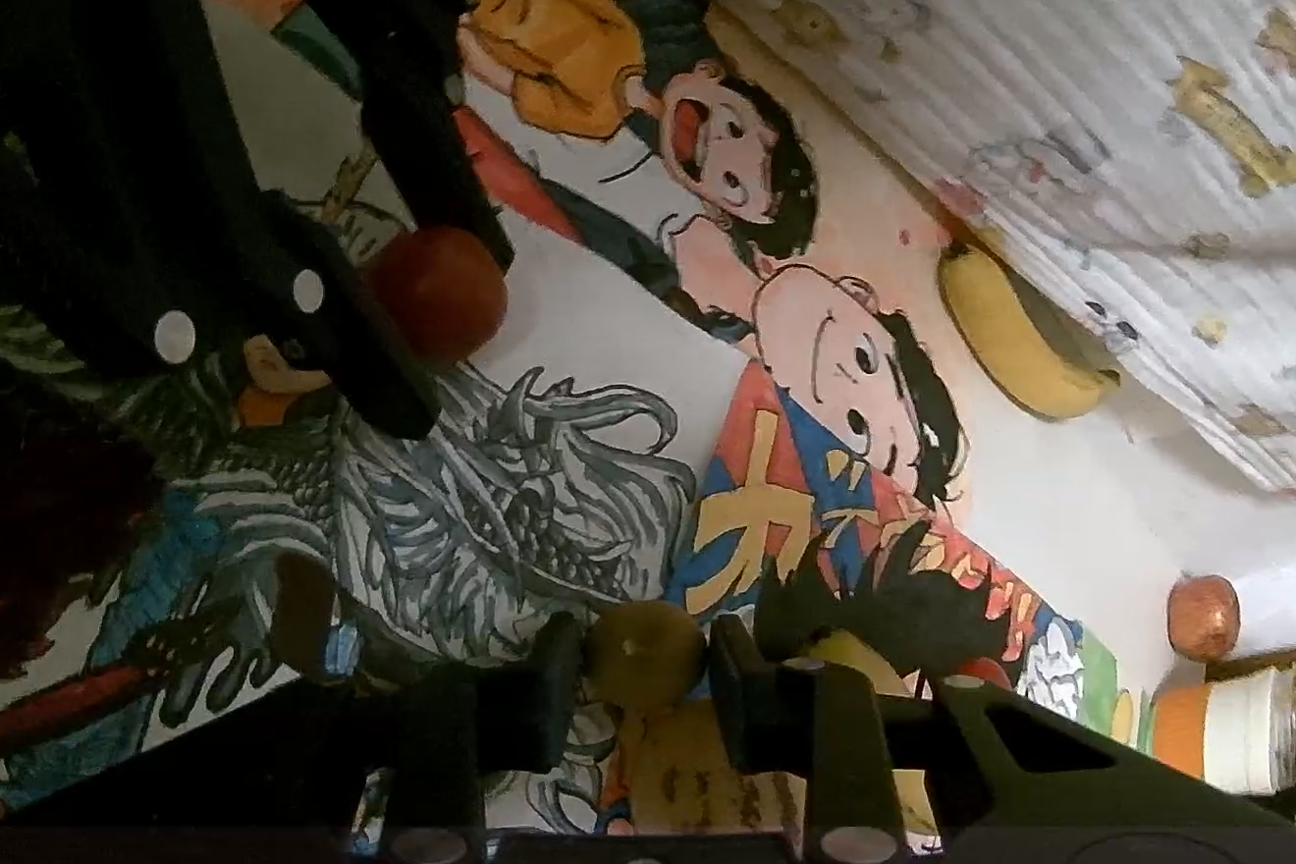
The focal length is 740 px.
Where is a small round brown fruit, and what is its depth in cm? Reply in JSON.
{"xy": [644, 652], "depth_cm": 14.8}
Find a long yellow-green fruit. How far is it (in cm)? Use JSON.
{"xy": [1053, 387], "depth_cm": 32.0}
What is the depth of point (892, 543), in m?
0.248
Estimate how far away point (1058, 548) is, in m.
0.334
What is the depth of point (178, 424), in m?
0.126
